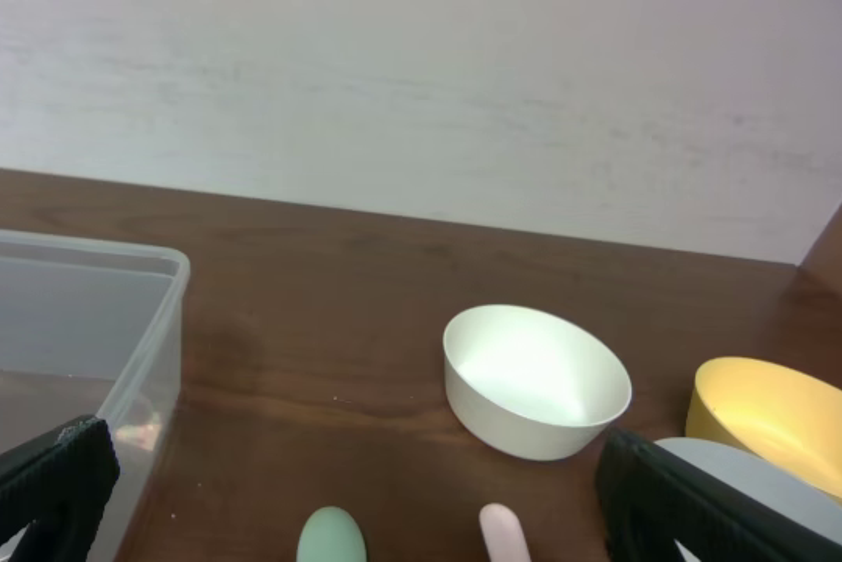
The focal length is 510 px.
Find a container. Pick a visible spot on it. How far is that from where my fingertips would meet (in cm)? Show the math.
Where the fingertips would meet: at (346, 465), depth ~ 9.5 cm
Container: at (537, 380), depth ~ 37.1 cm
Ahead = object depth - fingertip depth = 37.1 - 9.5 = 27.6 cm
Right of the fingertips ~ 13.9 cm
Down from the fingertips ~ 3.9 cm
Distance = sqrt(ahead**2 + right**2 + down**2) = sqrt(27.6**2 + 13.9**2 + 3.9**2) = 31.1 cm
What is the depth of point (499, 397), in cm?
35.9
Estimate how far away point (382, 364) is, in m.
0.376
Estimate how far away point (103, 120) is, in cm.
57.0
